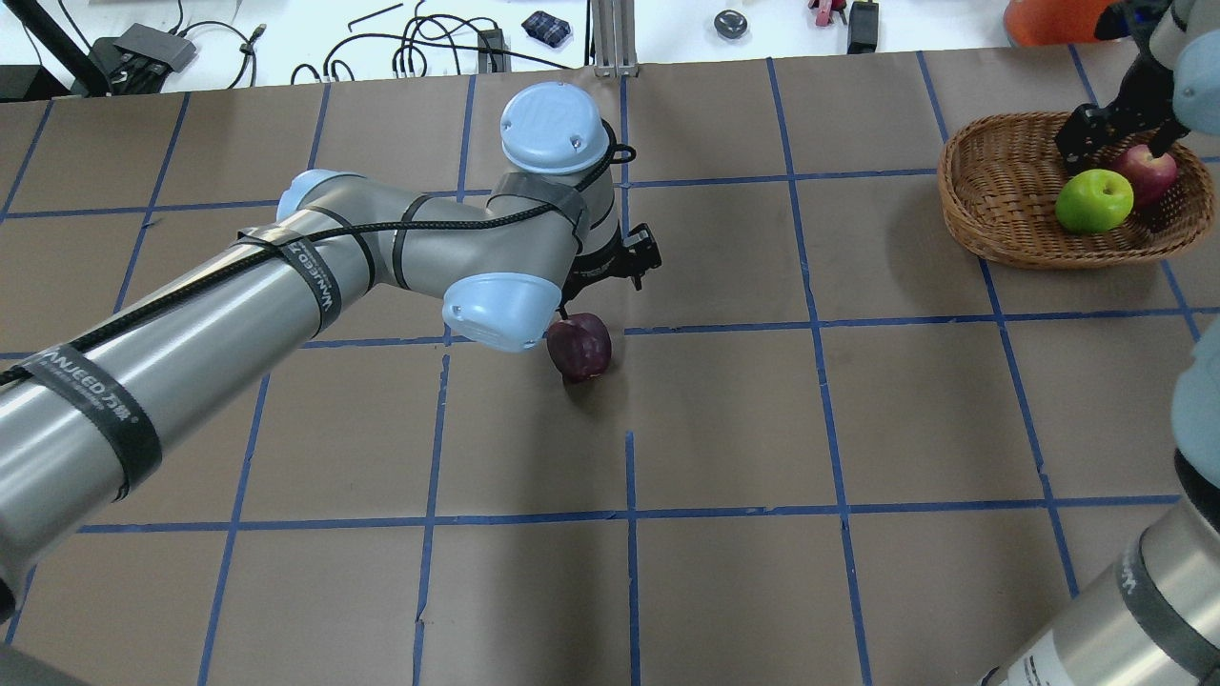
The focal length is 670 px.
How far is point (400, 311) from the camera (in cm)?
91.5
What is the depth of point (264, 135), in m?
1.061
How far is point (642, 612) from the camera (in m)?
0.740
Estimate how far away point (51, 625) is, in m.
0.770
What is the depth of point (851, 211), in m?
0.943
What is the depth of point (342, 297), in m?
0.453
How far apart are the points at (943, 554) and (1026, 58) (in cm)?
79.0
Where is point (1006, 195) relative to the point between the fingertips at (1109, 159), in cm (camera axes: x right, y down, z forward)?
-4.0, 1.2, 13.8
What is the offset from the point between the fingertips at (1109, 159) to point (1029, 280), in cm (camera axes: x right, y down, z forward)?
-3.2, 13.2, 9.8
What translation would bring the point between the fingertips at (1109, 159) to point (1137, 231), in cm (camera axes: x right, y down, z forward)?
11.9, 6.5, 11.0
